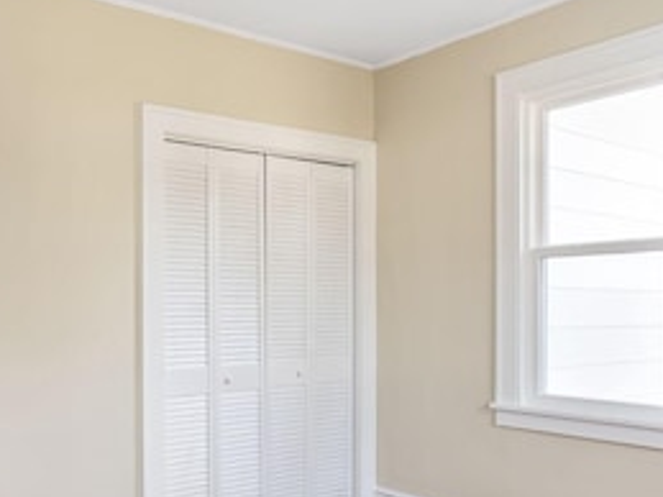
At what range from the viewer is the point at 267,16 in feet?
12.0

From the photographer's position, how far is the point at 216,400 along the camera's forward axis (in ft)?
12.1

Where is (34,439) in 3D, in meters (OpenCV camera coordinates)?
(-1.23, 0.79, 3.02)

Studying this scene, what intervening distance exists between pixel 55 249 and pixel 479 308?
2.00 metres

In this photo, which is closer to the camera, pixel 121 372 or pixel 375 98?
pixel 121 372

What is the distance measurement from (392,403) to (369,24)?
1.98 metres

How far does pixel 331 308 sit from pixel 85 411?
150 cm

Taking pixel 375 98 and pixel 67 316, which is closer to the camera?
pixel 67 316

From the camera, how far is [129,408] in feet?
10.9

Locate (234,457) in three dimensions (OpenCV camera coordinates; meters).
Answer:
(-0.50, 1.06, 3.73)

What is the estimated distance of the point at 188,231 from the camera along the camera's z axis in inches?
143

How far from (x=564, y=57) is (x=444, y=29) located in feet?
2.20

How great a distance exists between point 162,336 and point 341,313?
1144mm

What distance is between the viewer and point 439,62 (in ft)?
13.3

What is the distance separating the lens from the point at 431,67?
4.09 m

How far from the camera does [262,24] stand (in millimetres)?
3763

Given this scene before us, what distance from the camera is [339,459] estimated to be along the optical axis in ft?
13.7

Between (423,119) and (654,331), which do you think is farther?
(423,119)

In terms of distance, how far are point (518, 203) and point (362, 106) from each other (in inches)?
46.8

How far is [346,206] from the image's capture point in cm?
429

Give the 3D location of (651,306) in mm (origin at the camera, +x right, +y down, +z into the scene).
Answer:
(1299, 247, 3157)
